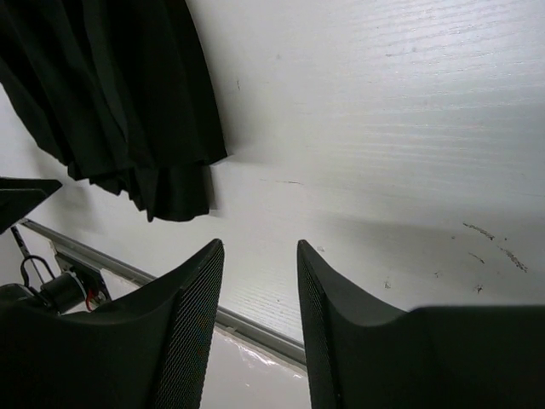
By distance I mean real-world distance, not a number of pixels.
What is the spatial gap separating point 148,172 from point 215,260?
158 mm

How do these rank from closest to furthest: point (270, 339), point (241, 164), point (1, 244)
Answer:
point (241, 164) < point (270, 339) < point (1, 244)

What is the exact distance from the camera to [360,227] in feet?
0.702

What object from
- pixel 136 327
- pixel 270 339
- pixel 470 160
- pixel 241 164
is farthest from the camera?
pixel 270 339

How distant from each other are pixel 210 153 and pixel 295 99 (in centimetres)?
7.4

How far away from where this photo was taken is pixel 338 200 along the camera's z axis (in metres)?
0.216

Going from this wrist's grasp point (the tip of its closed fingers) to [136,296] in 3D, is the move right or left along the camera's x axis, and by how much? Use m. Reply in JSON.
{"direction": "left", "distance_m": 0.029}

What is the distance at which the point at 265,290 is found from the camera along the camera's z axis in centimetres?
30.4

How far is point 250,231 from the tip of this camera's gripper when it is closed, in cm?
13.2

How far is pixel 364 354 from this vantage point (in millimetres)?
50

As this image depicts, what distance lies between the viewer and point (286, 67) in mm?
198

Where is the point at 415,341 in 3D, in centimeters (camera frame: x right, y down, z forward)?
(1.5, 1.4, 3.5)

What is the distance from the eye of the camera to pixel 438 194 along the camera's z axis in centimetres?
17.6

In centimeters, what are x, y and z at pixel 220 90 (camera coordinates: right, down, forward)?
(-3.7, -8.4, 23.6)

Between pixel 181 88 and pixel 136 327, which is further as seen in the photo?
pixel 181 88

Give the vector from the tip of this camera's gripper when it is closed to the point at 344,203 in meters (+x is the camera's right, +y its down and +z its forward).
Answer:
(0.052, -0.021, 0.065)

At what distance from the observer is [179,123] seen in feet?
0.759

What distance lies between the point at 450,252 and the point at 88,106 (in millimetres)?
317

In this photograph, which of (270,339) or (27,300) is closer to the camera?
(270,339)

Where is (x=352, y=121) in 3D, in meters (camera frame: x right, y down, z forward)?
(0.045, -0.050, 0.189)

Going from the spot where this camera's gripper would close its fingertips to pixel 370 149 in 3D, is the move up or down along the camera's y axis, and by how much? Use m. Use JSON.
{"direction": "up", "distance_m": 0.051}

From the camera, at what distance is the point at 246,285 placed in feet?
1.042

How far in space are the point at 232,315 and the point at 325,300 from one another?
0.296m

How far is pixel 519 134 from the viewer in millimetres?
144

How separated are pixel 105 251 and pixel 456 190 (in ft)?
1.621

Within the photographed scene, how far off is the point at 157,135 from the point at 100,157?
0.446 feet

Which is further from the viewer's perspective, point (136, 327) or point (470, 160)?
point (470, 160)
